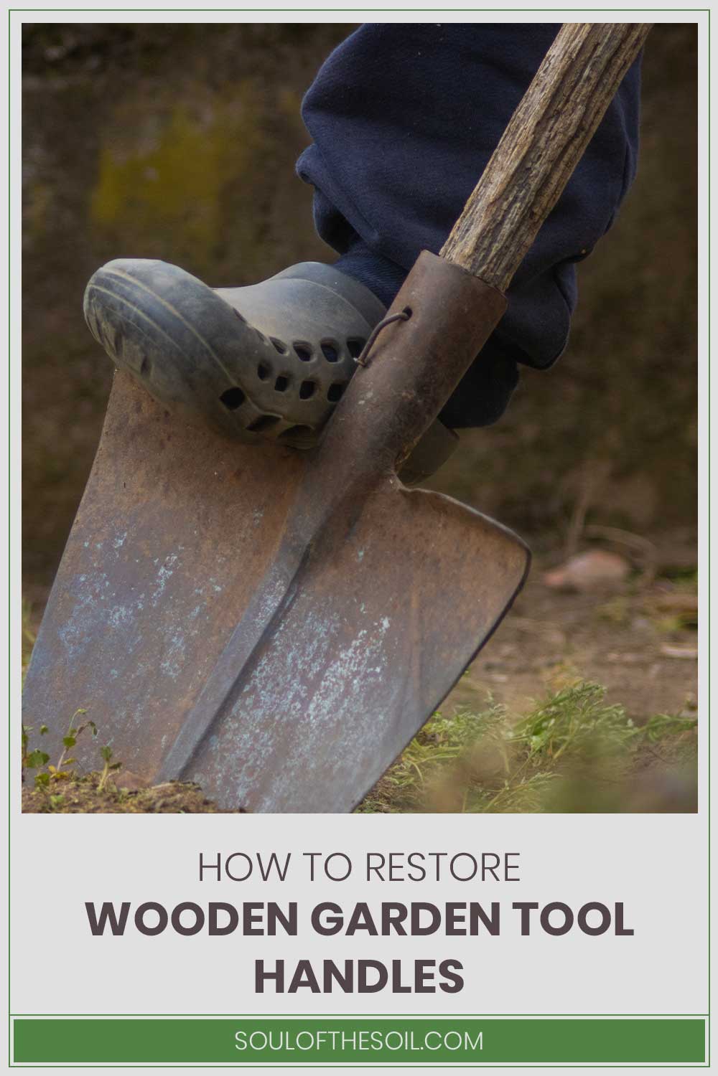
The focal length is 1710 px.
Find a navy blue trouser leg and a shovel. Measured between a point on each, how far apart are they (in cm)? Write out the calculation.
Navy blue trouser leg: pixel (433, 165), depth ≈ 109.9 cm
Shovel: pixel (316, 540), depth ≈ 105.8 cm
Offset across the image ≈ 25.3 cm
Depth offset = 109.9 - 105.8 = 4.1 cm
Total distance = √(offset across the image² + depth offset²) = √(25.3² + 4.1²) = 25.6 cm
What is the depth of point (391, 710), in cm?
101.3
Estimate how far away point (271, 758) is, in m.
1.020
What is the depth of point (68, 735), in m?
1.061
